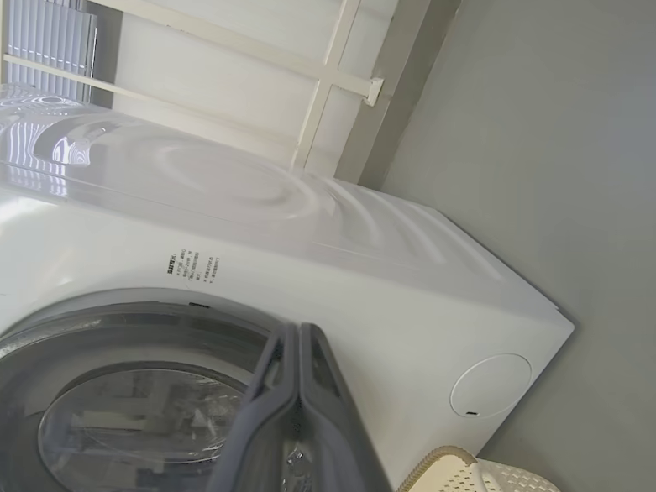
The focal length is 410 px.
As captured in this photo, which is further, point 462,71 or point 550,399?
point 462,71

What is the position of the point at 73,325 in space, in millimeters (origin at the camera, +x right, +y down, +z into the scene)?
(-225, 70, 341)

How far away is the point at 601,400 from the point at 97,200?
1.863 ft

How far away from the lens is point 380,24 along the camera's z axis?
1.120 meters

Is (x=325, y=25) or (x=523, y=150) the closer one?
(x=523, y=150)

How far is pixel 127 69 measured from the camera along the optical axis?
995 millimetres

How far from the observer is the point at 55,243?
1.123 feet

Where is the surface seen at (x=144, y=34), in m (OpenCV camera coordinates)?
(-0.441, -0.511, 0.971)

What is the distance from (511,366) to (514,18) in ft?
2.016

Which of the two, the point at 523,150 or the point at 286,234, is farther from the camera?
the point at 523,150

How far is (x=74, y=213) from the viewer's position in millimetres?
333

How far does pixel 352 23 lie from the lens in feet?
3.377

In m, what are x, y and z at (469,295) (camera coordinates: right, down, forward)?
(0.153, 0.055, 0.468)

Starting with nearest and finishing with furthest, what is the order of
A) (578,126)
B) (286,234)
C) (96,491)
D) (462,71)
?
(286,234)
(96,491)
(578,126)
(462,71)

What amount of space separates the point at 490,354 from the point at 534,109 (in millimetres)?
404

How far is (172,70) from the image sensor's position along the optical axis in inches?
39.95

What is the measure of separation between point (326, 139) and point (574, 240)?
30.53 inches

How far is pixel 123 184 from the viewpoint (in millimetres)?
386

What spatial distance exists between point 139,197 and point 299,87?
0.811 m

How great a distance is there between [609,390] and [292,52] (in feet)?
3.170

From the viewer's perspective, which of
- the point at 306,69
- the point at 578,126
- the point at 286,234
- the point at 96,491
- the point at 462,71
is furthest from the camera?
the point at 306,69

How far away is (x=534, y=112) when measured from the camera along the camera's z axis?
0.682 metres

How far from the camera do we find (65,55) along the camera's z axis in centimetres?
95.7
